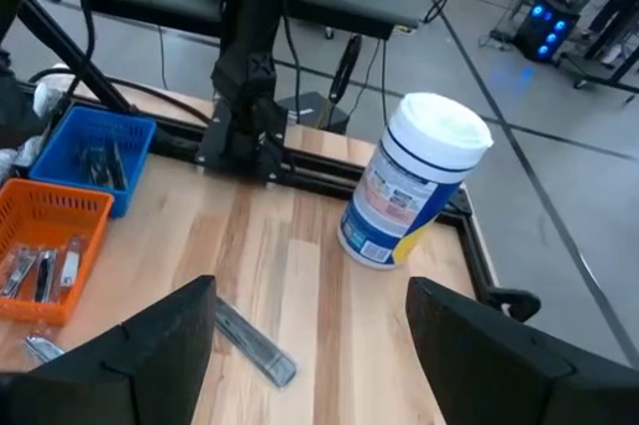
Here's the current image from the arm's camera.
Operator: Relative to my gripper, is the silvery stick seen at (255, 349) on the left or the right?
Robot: Left.
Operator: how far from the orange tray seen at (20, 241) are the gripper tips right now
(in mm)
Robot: roughly 449 mm
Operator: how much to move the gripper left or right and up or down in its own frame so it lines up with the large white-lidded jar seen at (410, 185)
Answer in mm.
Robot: The gripper should go 139 mm to the right and 60 mm down.
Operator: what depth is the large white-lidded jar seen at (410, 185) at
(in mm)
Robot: 441 mm, roughly.
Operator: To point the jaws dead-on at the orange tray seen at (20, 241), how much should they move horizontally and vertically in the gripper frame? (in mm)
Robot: To center the orange tray seen at (20, 241) on the tool axis, the gripper moves 296 mm to the left and 120 mm down.
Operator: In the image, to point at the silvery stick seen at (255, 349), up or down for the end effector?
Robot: I'd say down.
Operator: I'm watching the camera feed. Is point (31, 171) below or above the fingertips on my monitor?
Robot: In the photo, point (31, 171) is above the fingertips.
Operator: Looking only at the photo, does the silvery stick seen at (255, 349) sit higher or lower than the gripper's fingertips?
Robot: The silvery stick seen at (255, 349) is lower in the photo.
